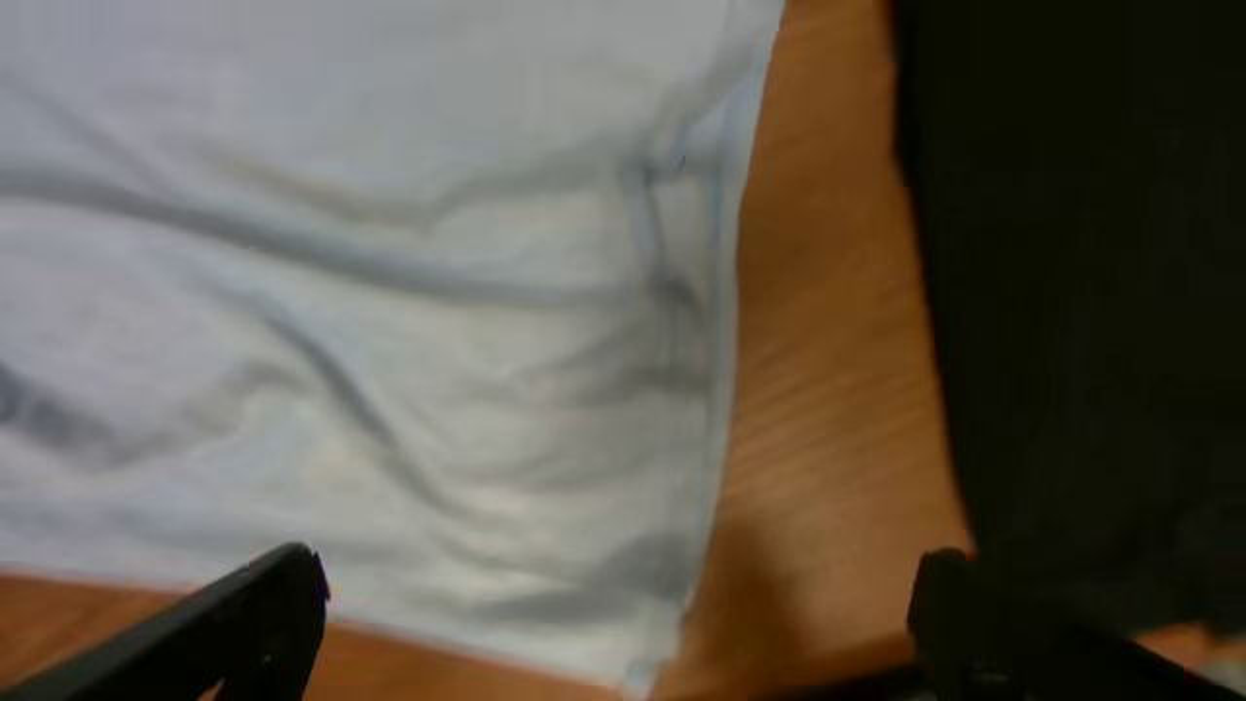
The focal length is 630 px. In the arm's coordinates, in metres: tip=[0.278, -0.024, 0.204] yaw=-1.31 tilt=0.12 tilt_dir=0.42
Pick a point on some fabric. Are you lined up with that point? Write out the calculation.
Fabric: pixel (370, 207)
Going straight down, the gripper lands at: (628, 283)
Error right in the image ≈ -0.120 m
Error up in the image ≈ 0.034 m
Image right, in the arm's axes = (cos(yaw), sin(yaw)) = (cos(-1.31), sin(-1.31)) = (0.258, -0.966)
Image up, in the arm's axes = (-sin(yaw), cos(yaw)) = (0.966, 0.258)
Move = error right × image right + error up × image up = -0.120 × (0.258, -0.966) + 0.034 × (0.966, 0.258) = (0.002, 0.125) m
New position = tip + move = (0.278, -0.024) + (0.002, 0.125) = (0.280, 0.101) m
Length of the move = √(0.002² + 0.125²) = 0.125 m
Lined up (within 0.02 m)? 0.125 ≥ 0.02, so no
